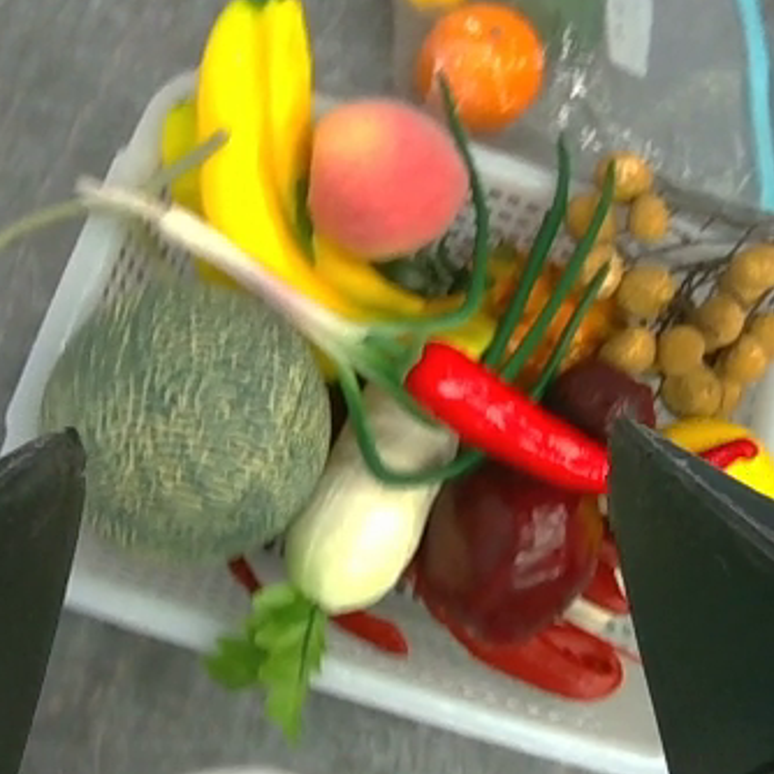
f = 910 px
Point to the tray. (103, 267)
